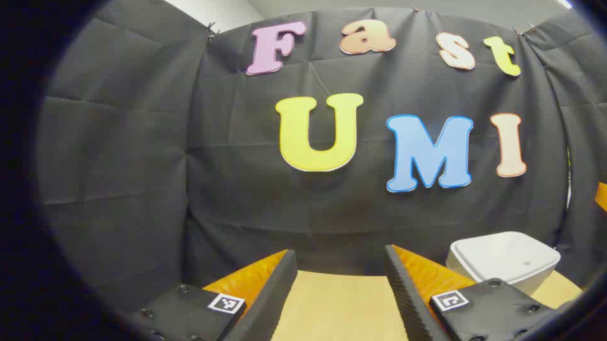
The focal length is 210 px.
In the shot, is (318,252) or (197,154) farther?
(197,154)

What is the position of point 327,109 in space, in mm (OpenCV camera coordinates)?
(82, -244, 678)

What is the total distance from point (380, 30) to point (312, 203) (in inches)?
33.25

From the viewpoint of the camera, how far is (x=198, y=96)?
864mm

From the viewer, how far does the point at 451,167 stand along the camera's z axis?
549mm

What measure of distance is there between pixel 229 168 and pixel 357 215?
0.557 m

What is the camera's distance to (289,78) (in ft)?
2.338

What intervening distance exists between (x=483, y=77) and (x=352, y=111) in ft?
1.991

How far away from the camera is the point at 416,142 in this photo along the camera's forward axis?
1.924 feet

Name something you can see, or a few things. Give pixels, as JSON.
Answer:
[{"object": "light wooden table", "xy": [339, 319]}, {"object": "black cloth wall", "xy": [117, 148]}]

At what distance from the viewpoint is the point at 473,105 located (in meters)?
0.524

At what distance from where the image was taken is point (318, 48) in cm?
67.1

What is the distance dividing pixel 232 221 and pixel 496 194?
3.564 ft

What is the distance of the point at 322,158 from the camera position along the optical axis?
26.88 inches

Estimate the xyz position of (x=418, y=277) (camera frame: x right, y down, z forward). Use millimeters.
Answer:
(58, 68, 82)

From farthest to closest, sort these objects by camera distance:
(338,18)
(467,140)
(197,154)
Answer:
(197,154) > (338,18) > (467,140)

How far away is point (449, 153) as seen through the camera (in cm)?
55.2

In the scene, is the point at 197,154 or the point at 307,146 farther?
the point at 197,154
